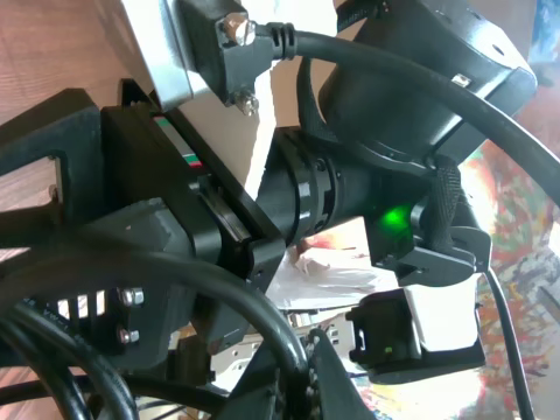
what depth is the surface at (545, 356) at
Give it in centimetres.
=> 286.2 cm
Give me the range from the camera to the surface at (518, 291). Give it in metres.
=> 2.744 m
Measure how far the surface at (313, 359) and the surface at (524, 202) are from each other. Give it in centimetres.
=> 288.3 cm
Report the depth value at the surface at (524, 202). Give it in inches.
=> 96.3 in
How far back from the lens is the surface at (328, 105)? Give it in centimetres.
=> 16.2 cm
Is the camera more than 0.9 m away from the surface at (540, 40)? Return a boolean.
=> True
